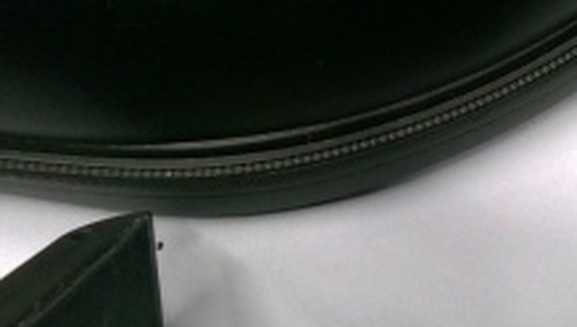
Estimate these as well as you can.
Which is nearer to us in this shot, the surface at 146,262 or the surface at 277,323? Pretty sure it's the surface at 146,262.
From the surface at 277,323, how far is the surface at 125,30 in centimeters? Round it. That's roughly 6 cm.
i need the depth for the surface at 125,30
Answer in centimeters. Round it. About 10 cm.
What is the depth value of the surface at 296,17 in centimeters? Round it. Estimated at 9 cm.
Tell me how far into the scene the surface at 536,178 sits, measured from the camera. Answer in centimeters. Round it. The camera is 11 cm from the surface at 536,178.
does the surface at 470,1 exceed 20 cm in distance from the camera No.
Would the surface at 525,67 be more than 20 cm from the camera in this shot? No.
Please compute the straight-line distance between the surface at 146,262 and the surface at 296,17. Answer in centimeters. Round it. My estimate is 4 cm.
